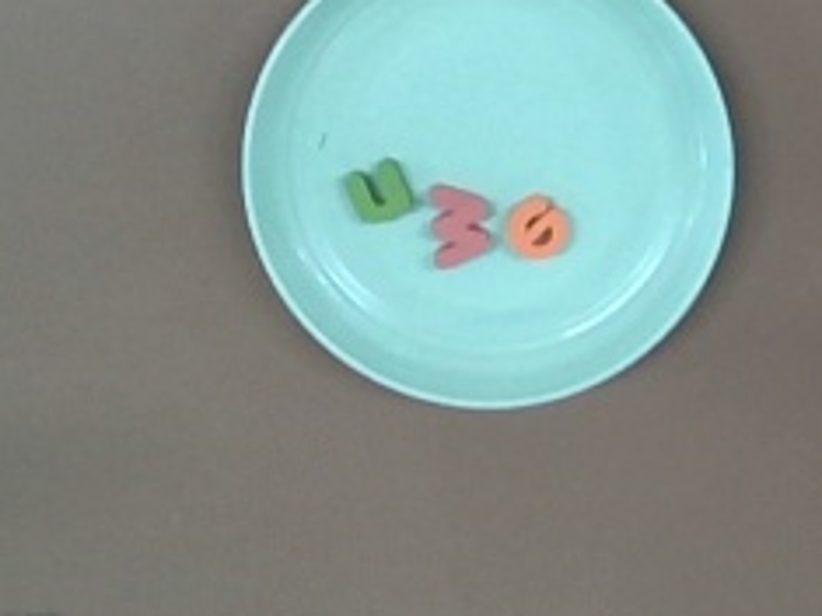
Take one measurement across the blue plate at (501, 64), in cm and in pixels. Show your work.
Actual span ≈ 19.9 cm
Opposite edges: (243, 169), (732, 169)
Span in the image = 732 − 243 = 489 px
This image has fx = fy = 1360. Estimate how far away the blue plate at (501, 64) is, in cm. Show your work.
Distance from the camera = focal length × actual span ÷ span in the image = 1360 × 19.9 ÷ 489 = 55.3 cm
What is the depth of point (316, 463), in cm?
60.2
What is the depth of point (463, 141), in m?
0.566
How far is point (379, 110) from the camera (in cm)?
56.3
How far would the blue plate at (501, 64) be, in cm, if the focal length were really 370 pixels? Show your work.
Distance from the camera = focal length × actual span ÷ span in the image = 370 × 19.9 ÷ 489 = 15.1 cm
